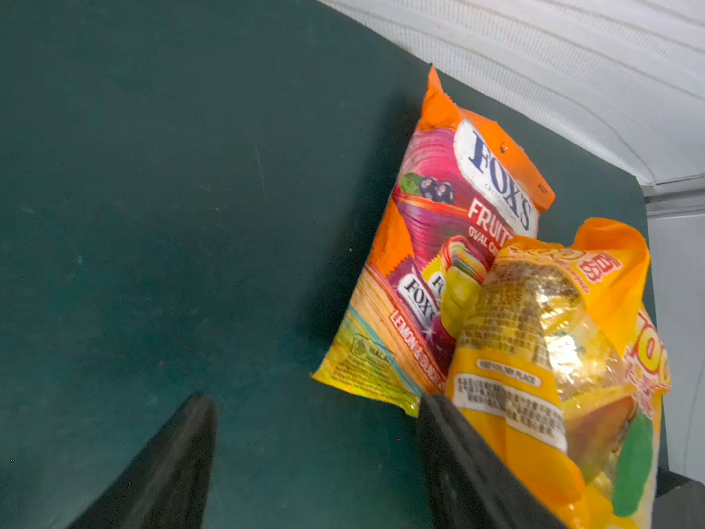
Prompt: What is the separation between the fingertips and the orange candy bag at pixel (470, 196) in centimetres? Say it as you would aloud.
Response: Thirteen centimetres.

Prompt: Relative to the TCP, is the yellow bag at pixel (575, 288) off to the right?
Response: Yes.

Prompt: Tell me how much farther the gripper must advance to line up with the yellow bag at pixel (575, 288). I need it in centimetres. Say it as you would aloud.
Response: Six centimetres.

